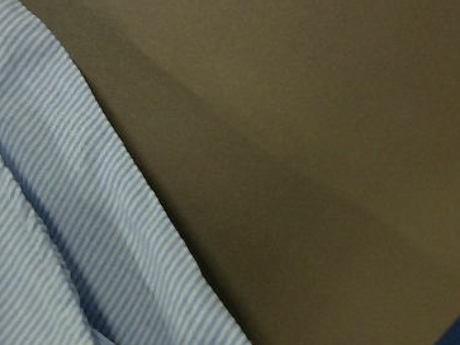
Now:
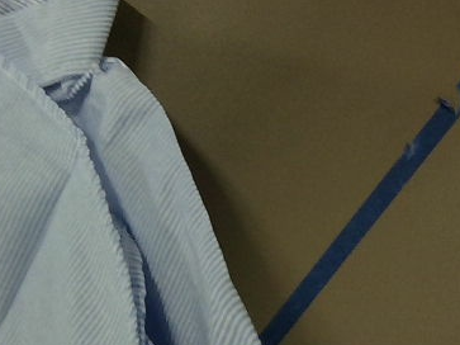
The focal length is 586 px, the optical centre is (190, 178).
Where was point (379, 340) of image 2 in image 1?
out of view
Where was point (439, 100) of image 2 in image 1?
out of view
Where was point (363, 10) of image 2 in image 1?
out of view
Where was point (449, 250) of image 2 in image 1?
out of view
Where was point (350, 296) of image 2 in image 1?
out of view
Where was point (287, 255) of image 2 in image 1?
out of view
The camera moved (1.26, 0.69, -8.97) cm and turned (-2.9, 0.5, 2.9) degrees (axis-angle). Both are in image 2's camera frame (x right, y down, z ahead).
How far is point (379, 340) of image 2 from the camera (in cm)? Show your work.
Match in image 1: out of view, so can't triangulate
Estimated depth ≈ 28.6 cm
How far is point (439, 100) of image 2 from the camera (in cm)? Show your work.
Match in image 1: out of view, so can't triangulate
Estimated depth ≈ 27.7 cm
